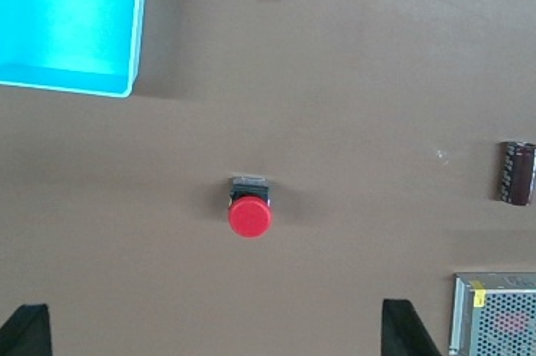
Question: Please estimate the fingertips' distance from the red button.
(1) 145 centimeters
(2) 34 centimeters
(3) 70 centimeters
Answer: 2

